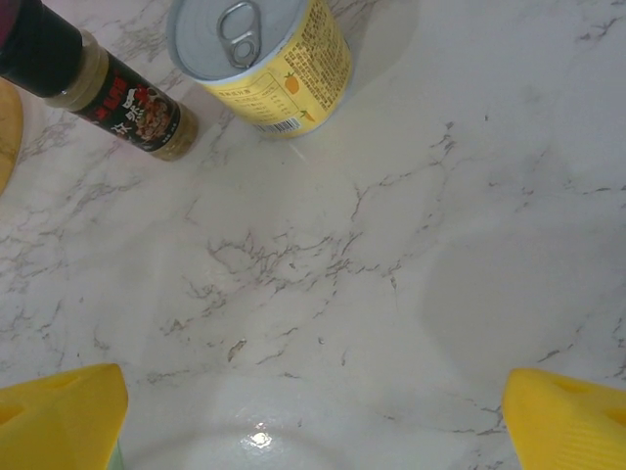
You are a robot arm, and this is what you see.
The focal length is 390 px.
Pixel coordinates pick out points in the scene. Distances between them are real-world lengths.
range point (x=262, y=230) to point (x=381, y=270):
7.0 cm
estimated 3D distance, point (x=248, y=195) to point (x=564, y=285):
16.0 cm
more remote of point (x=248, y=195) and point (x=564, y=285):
Point (x=248, y=195)
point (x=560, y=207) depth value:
16.0 cm
